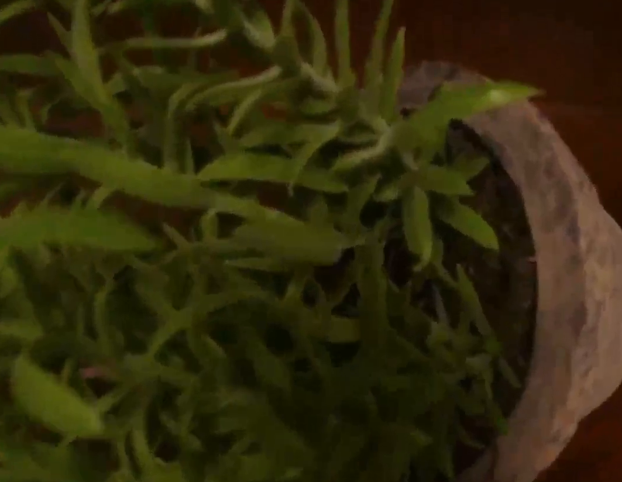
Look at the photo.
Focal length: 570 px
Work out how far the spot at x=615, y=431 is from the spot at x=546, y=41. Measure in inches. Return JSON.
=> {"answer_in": 9.2}
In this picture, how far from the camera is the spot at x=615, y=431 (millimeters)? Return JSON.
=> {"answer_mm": 160}
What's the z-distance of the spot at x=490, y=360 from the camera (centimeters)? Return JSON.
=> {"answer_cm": 9.3}
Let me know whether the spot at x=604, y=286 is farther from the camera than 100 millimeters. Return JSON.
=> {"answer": false}
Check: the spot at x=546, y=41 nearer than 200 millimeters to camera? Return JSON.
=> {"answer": false}
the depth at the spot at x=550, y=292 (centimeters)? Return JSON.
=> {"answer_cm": 8.9}
